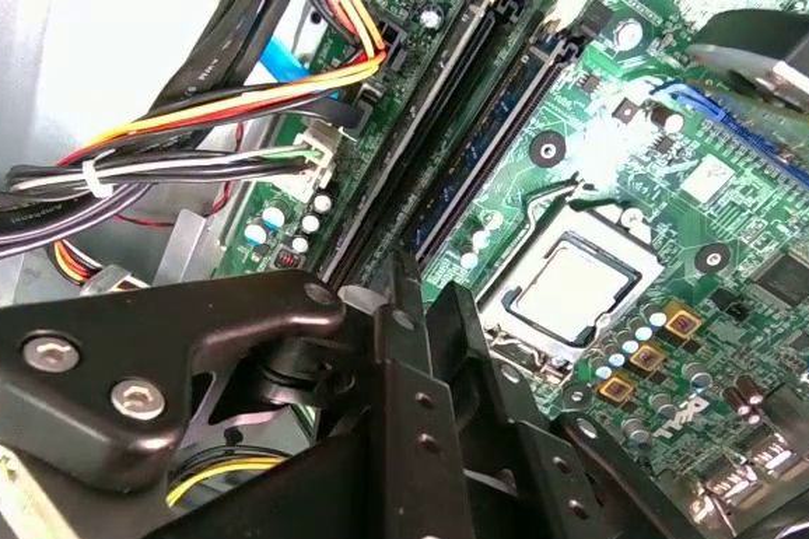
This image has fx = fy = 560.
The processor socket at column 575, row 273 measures 6 centimeters across.
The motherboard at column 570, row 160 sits 18 centimeters from the camera.
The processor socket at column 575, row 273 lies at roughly 20 centimeters from the camera.
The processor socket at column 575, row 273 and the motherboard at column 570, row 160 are 4 centimeters apart.
